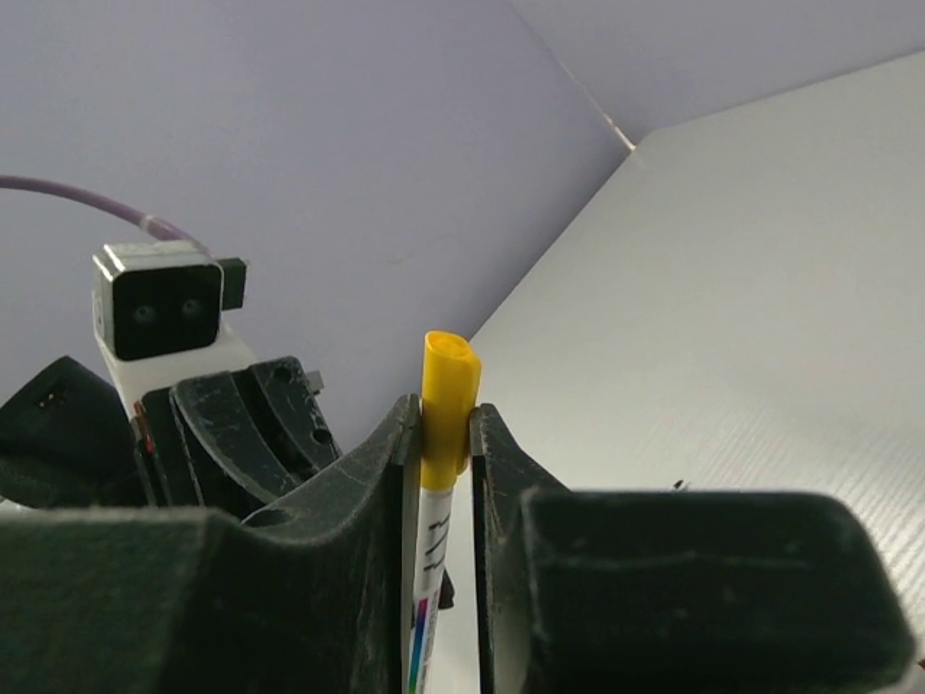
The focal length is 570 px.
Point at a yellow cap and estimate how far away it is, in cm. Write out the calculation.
Pixel: (451, 362)
Edge pixels: (445, 490), (453, 334)
Span in the image = sqrt((453 - 445)^2 + (490 - 334)^2) = 156 px
True span ≈ 4.2 cm
Depth = focal length * true span / span in the image = 570 * 4.2 / 156 = 15.3 cm
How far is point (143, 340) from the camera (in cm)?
22.3
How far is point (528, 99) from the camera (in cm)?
83.8
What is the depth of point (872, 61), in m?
0.524
